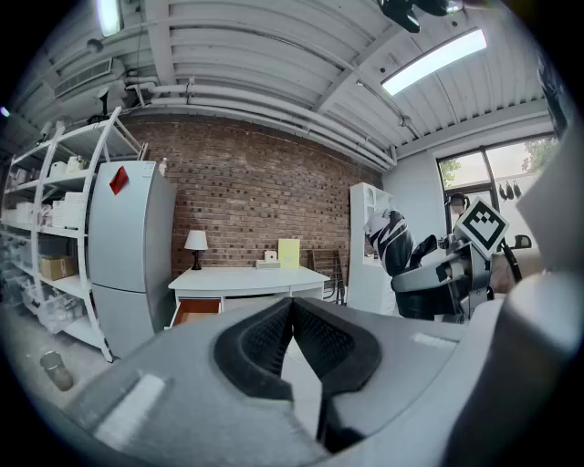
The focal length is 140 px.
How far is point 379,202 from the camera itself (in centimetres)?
206.1

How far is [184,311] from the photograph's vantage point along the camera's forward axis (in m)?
0.753

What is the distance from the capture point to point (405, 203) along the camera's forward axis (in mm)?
2238

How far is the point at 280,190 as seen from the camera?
1611 millimetres

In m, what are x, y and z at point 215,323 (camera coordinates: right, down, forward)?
(-0.044, 0.053, 0.066)

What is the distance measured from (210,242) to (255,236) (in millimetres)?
479

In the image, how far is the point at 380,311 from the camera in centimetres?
142.5

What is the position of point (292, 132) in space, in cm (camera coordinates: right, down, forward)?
(2.0, -141.0, 169.5)

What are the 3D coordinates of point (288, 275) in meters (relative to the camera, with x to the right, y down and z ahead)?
(-0.021, 0.394, 1.238)

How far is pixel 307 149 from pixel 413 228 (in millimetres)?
2378

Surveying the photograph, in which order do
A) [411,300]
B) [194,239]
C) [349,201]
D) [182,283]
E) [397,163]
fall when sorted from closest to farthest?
[411,300], [182,283], [194,239], [349,201], [397,163]

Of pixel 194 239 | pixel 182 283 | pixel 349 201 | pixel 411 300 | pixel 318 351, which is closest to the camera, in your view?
pixel 318 351

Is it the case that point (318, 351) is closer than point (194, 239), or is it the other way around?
point (318, 351)

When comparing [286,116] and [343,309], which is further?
[286,116]

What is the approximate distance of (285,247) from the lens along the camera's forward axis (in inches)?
59.52

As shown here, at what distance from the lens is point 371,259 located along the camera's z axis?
1.843 meters

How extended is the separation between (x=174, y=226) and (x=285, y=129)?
5.898 ft

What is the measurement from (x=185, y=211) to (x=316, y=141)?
199.4 cm

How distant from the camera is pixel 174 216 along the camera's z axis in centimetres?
113.2

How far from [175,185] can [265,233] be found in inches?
42.98

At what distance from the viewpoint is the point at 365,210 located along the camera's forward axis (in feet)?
5.977

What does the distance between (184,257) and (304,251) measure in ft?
4.413

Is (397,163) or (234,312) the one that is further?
(397,163)
